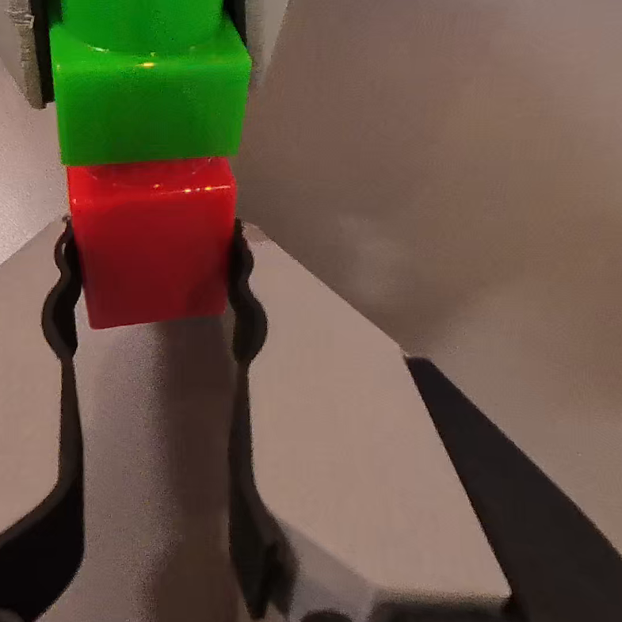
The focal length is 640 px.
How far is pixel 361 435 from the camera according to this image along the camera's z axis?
8.5cm

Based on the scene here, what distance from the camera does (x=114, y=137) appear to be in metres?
0.10

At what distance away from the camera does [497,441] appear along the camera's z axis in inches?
3.49

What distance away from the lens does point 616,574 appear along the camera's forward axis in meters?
0.08

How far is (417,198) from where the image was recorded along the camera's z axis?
205 millimetres

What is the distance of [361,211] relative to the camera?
201 millimetres
